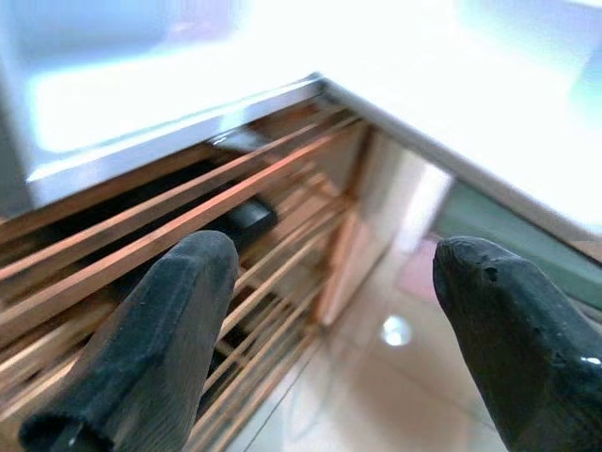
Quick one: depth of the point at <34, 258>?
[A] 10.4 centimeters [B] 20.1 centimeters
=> B
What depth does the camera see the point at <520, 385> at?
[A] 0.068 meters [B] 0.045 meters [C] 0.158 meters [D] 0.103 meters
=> A
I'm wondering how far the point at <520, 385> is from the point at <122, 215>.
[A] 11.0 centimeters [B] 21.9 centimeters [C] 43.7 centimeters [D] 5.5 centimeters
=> B
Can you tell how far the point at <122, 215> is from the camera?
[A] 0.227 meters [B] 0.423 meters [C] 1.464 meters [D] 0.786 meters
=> A
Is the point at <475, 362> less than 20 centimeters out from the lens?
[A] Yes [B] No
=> A
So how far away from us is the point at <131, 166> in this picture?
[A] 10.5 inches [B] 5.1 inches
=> A
